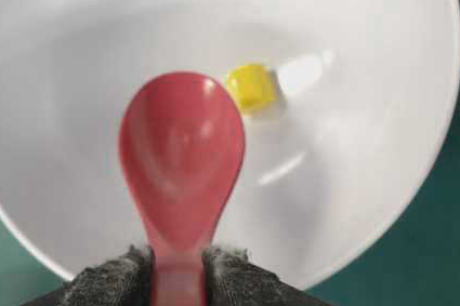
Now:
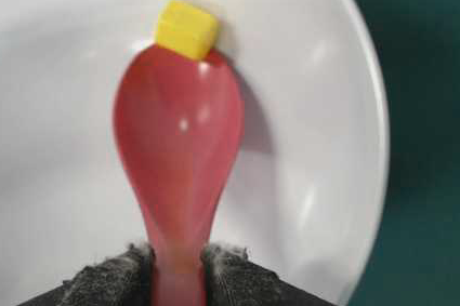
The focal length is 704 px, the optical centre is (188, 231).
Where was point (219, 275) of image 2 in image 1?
on the gripper
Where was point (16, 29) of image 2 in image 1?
out of view
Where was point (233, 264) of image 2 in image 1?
on the gripper
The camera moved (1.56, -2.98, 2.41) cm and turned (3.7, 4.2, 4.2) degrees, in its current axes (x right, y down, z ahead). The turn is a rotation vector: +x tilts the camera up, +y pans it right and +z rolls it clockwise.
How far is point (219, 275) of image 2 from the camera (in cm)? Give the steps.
In image 1: it moves with the camera, so can't triangulate
Depth ≈ 12.6 cm
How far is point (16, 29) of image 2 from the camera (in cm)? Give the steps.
In image 1: out of view, so can't triangulate
Depth ≈ 22.0 cm
